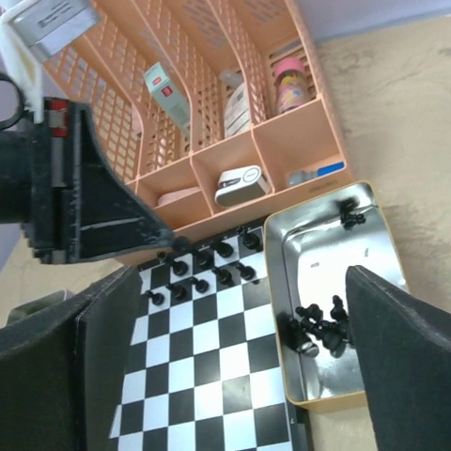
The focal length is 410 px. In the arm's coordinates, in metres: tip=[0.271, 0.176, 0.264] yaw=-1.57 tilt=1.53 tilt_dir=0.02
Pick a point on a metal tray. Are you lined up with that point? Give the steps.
Metal tray: at (312, 248)
Where the gripper would land, going straight down: (396, 407)
Gap right in the image ≈ -0.052 m
Gap up in the image ≈ 0.167 m
Image right, in the arm's axes = (cos(yaw), sin(yaw)) = (cos(-1.57), sin(-1.57)) = (0.001, -1.000)
Image up, in the arm's axes = (-sin(yaw), cos(yaw)) = (1.000, 0.001)
Move = gap right × image right + gap up × image up = -0.052 × (0.001, -1.000) + 0.167 × (1.000, 0.001) = (0.167, 0.052) m
New position = tip + move = (0.271, 0.176) + (0.167, 0.052) = (0.438, 0.228) m
Distance to move = √(0.167² + 0.052²) = 0.175 m
Lined up (within 0.02 m)? 0.175 ≥ 0.02, so no
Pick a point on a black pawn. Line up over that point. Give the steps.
Black pawn: at (201, 284)
Where the gripper would land, going straight down: (396, 407)
Gap right in the image ≈ -0.179 m
Gap up in the image ≈ 0.147 m
Image right, in the arm's axes = (cos(yaw), sin(yaw)) = (cos(-1.57), sin(-1.57)) = (0.001, -1.000)
Image up, in the arm's axes = (-sin(yaw), cos(yaw)) = (1.000, 0.001)
Move = gap right × image right + gap up × image up = -0.179 × (0.001, -1.000) + 0.147 × (1.000, 0.001) = (0.147, 0.179) m
New position = tip + move = (0.271, 0.176) + (0.147, 0.179) = (0.418, 0.355) m
Distance to move = √(0.147² + 0.179²) = 0.232 m
Already lined up (within 0.02 m)? 0.232 ≥ 0.02, so no
